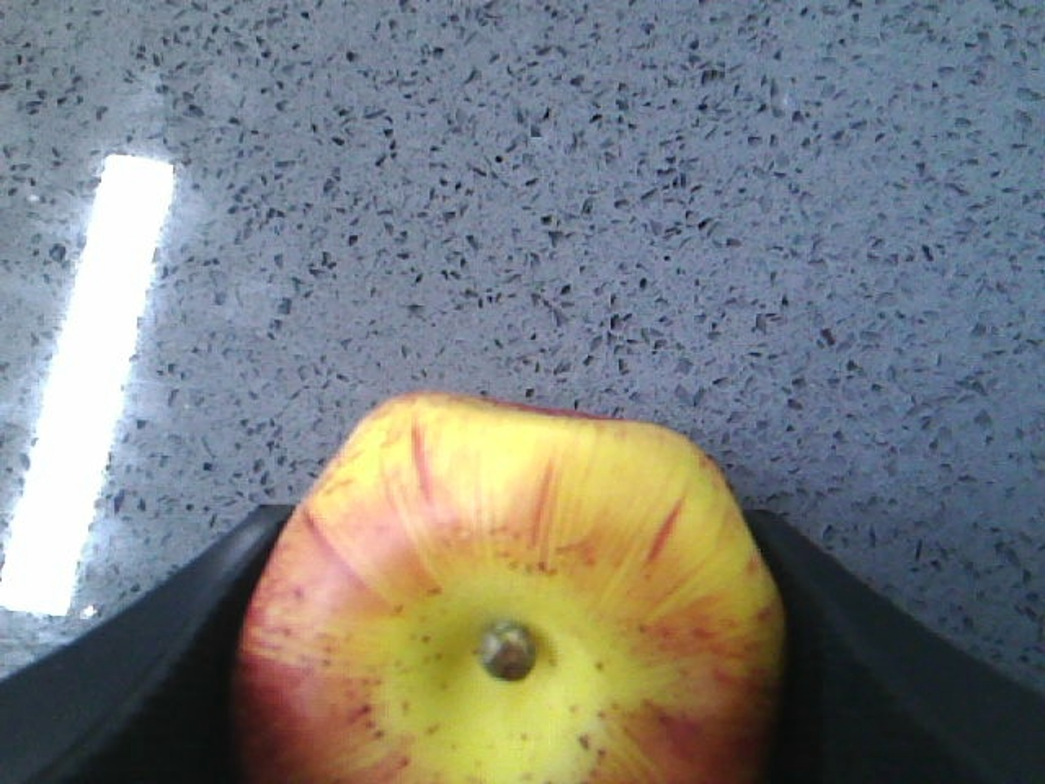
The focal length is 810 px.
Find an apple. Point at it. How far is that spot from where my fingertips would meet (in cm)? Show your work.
Where the fingertips would meet: pixel (519, 566), depth: about 12.0 cm
Apple: pixel (510, 621), depth: about 9.4 cm
Forward = object depth - fingertip depth = 9.4 - 12.0 = -2.6 cm
Right of the fingertips: about -0.1 cm
Down from the fingertips: about 0.0 cm
Distance = sqrt(forward^2 + right^2 + down^2) = sqrt((-2.6)^2 + (-0.1)^2 + 0.0^2) = 2.6 cm
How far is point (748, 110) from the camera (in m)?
0.155
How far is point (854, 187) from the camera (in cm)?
15.3
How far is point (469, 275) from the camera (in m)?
0.157
